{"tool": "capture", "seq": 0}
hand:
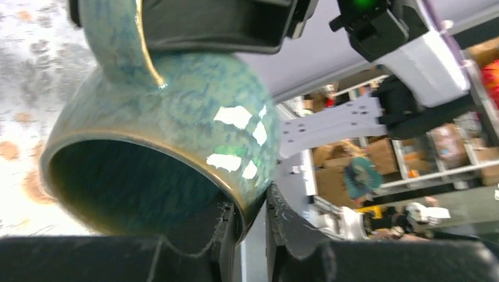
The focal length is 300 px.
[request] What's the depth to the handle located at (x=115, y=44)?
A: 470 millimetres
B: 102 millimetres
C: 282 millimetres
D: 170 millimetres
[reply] B
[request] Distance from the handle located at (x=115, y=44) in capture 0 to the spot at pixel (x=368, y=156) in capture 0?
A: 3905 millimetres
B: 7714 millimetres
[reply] A
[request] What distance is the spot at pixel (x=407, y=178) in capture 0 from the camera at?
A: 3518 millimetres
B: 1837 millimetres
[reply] A
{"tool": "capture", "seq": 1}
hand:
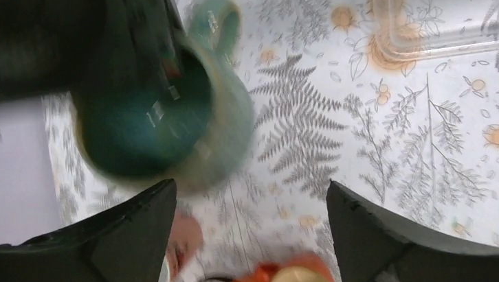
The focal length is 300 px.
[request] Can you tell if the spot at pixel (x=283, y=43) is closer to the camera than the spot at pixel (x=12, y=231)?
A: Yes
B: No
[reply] A
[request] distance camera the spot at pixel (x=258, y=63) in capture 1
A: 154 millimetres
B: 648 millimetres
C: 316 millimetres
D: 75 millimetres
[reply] C
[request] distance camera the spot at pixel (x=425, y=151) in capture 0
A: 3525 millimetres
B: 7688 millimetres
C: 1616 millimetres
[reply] A
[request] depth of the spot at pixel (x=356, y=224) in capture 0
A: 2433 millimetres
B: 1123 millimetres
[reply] B
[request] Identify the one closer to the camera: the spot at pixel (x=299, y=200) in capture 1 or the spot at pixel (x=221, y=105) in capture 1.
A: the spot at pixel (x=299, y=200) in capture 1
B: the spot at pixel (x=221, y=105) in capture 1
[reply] B
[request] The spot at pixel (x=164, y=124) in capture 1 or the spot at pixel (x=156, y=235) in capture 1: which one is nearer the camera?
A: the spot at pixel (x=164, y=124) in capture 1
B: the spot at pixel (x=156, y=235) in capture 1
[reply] B
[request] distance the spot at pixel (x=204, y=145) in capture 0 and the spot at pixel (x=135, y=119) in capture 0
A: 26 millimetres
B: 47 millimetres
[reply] A
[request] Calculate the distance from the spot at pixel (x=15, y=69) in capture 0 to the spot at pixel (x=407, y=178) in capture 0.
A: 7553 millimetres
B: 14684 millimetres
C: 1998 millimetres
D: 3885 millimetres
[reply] D
